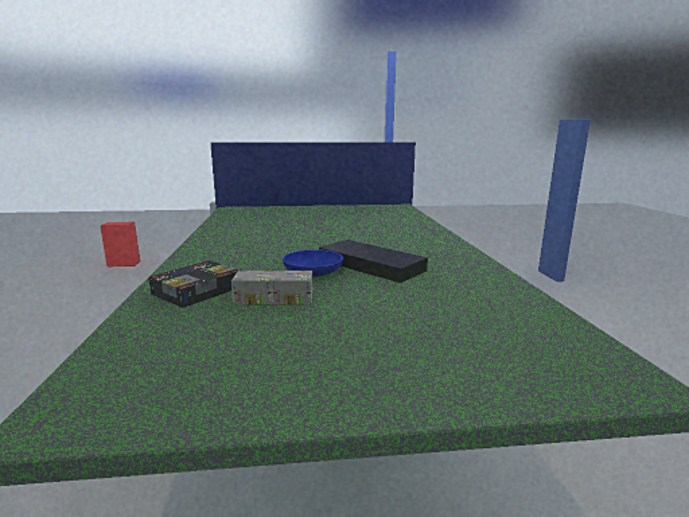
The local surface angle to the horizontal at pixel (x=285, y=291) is 90°.
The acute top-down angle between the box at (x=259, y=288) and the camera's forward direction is 89°.
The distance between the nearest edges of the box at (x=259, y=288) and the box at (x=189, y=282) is 2.6 centimeters.
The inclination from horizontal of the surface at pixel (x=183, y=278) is 0°.
